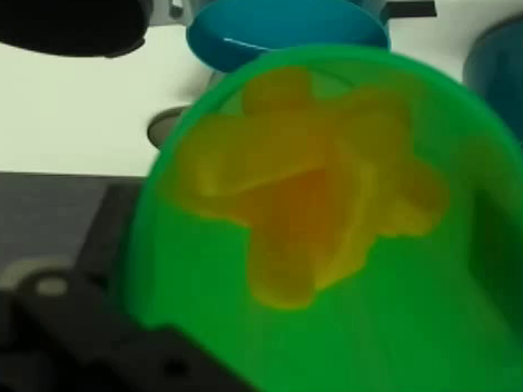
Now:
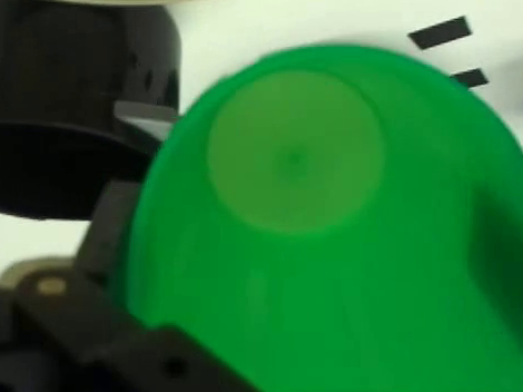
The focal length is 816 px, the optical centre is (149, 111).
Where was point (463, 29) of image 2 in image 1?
out of view
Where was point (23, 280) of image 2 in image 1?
on the gripper
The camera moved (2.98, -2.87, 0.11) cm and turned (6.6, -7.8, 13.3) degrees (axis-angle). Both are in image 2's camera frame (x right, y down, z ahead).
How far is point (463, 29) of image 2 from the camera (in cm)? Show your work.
In image 1: out of view, so can't triangulate
Depth ≈ 40.3 cm
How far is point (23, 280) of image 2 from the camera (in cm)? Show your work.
In image 1: it moves with the camera, so can't triangulate
Depth ≈ 12.2 cm
